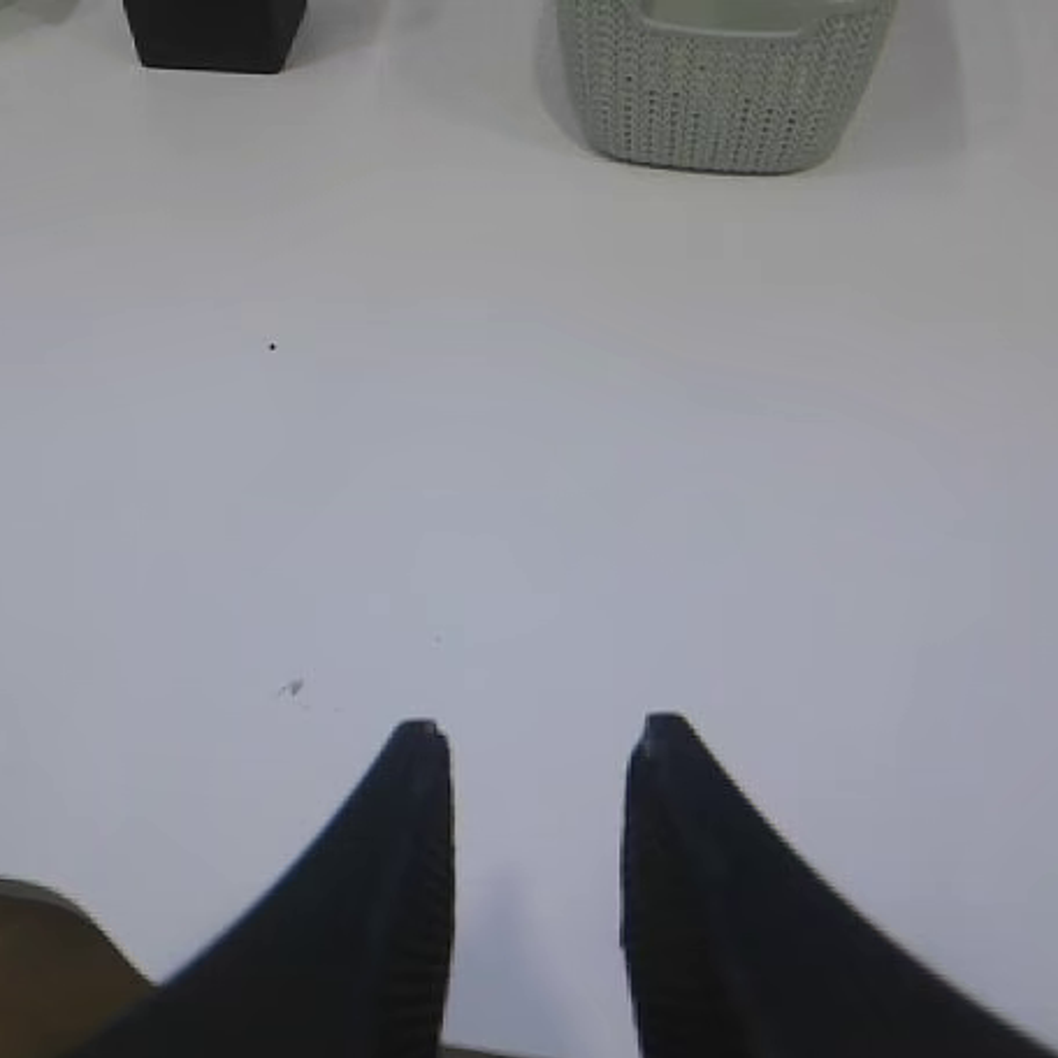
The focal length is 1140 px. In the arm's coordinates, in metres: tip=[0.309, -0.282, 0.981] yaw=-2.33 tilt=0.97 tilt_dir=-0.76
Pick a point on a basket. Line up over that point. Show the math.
Basket: pixel (727, 84)
Spot straight below the gripper: (521, 1030)
Gap right in the picture ≈ 0.092 m
Gap up in the picture ≈ 0.367 m
Picture right, in the arm's axes = (cos(yaw), sin(yaw)) = (cos(-2.33), sin(-2.33)) = (-0.688, -0.725)
Picture up, in the arm's axes = (-sin(yaw), cos(yaw)) = (0.725, -0.688)
Move = gap right × picture right + gap up × picture up = 0.092 × (-0.688, -0.725) + 0.367 × (0.725, -0.688) = (0.203, -0.319) m
New position = tip + move = (0.309, -0.282) + (0.203, -0.319) = (0.512, -0.601) m
Distance to move = √(0.203² + (-0.319)²) = 0.378 m
Lined up to begin with (within 0.02 m)? 0.378 ≥ 0.02, so no
